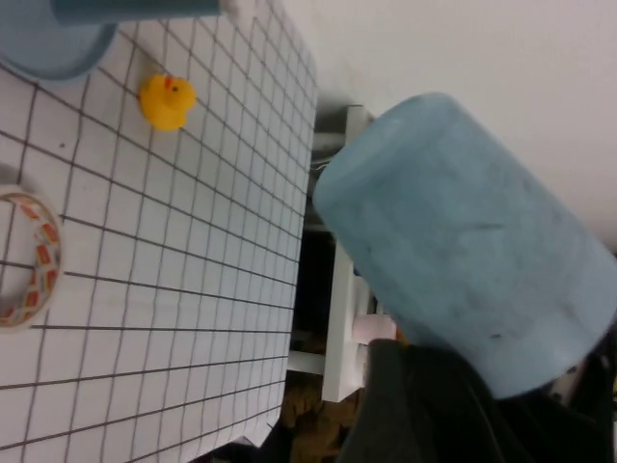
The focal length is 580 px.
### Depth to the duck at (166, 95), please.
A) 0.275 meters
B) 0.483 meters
B) 0.483 meters

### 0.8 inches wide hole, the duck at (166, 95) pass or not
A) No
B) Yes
A) No

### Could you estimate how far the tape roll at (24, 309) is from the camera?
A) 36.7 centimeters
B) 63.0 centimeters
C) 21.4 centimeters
A) 36.7 centimeters

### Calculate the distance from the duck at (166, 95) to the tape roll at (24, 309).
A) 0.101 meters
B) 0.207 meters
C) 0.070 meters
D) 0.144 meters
B) 0.207 meters

